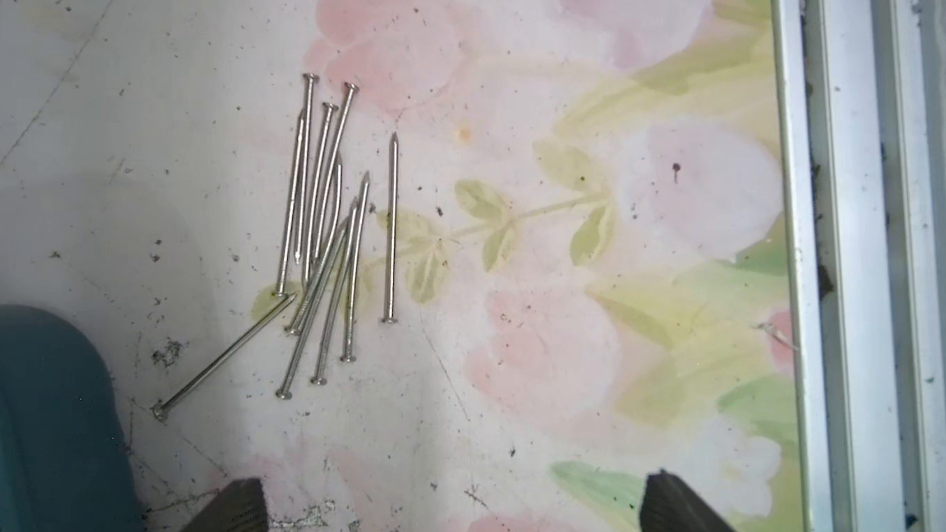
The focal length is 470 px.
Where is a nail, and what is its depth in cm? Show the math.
Position in the image: (162, 408)
Edge pixels: (155, 416), (287, 294)
Size in the image = √((287 − 155)² + (416 − 294)²) = 180 px
Real size ≈ 7.2 cm
Distance = focal length × real size ÷ size in the image = 470 × 7.2 ÷ 180 = 18.8 cm
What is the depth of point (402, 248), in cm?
20.1
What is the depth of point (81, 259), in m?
0.20
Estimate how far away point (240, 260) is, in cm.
20.1
